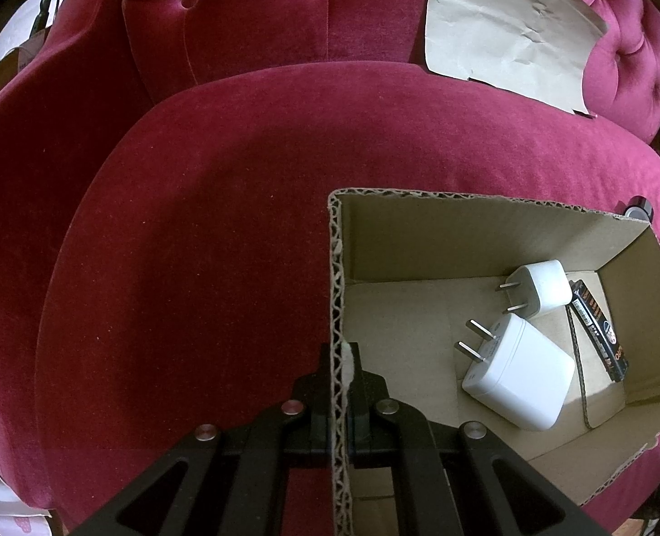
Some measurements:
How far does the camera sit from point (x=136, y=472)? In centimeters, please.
10.0 cm.

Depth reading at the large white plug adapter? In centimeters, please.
9.7 cm.

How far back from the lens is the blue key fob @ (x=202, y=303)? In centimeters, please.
This photo doesn't show any blue key fob.

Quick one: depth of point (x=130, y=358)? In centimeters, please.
13.2 cm.

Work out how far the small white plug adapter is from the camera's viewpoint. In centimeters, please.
11.4 cm.

